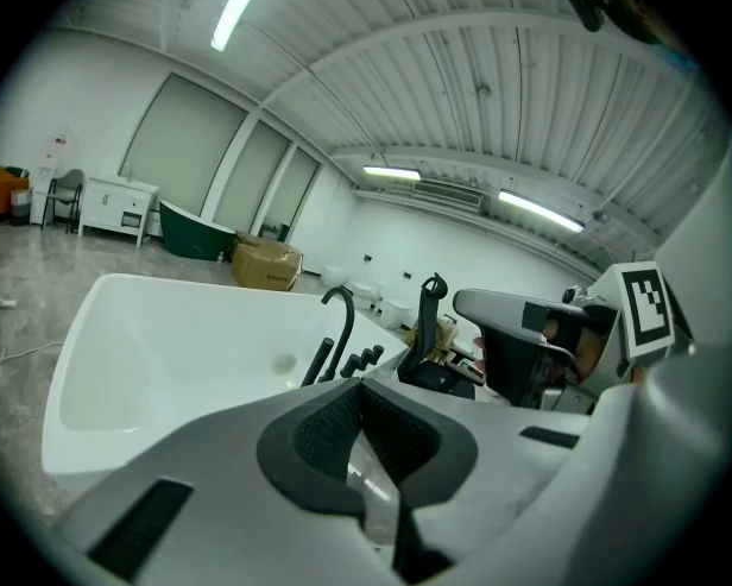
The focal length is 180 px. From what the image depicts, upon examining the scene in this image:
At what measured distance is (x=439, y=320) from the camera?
108.61 inches

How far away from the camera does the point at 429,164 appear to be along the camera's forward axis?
2640mm

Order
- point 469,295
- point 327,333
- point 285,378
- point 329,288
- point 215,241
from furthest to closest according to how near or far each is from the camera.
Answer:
point 329,288
point 215,241
point 327,333
point 285,378
point 469,295

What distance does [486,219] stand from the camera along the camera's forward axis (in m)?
2.85

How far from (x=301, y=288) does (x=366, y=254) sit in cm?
198.6

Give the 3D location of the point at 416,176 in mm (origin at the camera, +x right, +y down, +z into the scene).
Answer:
(859, -1961, 2658)

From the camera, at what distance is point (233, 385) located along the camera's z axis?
0.81 meters

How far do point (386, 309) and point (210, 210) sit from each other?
3682 millimetres

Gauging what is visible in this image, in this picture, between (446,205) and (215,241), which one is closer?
(215,241)

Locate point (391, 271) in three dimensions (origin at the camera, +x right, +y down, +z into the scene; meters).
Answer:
(0.602, -0.504, 4.181)

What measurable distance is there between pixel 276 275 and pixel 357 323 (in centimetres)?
165.2

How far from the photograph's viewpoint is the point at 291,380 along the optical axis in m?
1.04

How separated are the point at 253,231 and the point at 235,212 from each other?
51.8cm

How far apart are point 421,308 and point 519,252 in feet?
10.84

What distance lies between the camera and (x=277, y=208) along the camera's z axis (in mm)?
3453

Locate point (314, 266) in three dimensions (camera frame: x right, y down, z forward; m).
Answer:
(-1.420, -0.721, 4.788)

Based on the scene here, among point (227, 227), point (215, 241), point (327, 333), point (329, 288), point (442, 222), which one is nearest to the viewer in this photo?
point (327, 333)

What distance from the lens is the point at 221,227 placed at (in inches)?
93.55

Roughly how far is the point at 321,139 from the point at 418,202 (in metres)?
2.48

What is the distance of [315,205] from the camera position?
398.3cm

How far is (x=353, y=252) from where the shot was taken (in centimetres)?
477.9

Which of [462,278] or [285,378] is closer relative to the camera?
[285,378]

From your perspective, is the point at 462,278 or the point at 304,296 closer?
the point at 304,296
